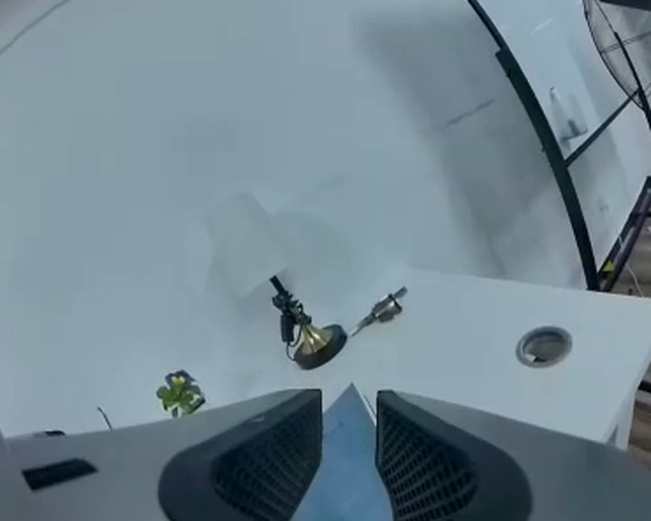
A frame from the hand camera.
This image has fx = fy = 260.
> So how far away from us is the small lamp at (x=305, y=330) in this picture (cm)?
The small lamp at (x=305, y=330) sits about 57 centimetres away.
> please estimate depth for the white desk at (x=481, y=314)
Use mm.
Estimated at 370 millimetres.
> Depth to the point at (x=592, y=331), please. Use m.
Depth: 0.21 metres.
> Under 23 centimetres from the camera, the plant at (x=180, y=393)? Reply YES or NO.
NO
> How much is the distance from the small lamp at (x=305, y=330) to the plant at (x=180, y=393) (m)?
Straight line: 0.30 metres.
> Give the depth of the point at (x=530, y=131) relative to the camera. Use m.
Estimated at 0.82 metres.
